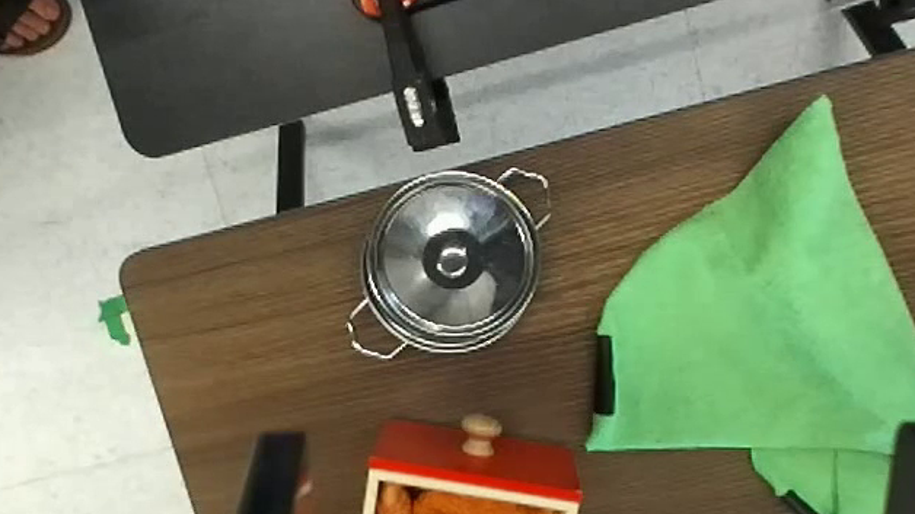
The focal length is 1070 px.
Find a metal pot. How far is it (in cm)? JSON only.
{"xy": [452, 245], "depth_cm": 61.5}
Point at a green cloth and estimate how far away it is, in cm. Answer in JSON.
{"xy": [768, 358], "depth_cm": 60.3}
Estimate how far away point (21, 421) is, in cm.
154.5
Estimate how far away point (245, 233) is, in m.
0.65
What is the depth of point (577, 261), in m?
0.63
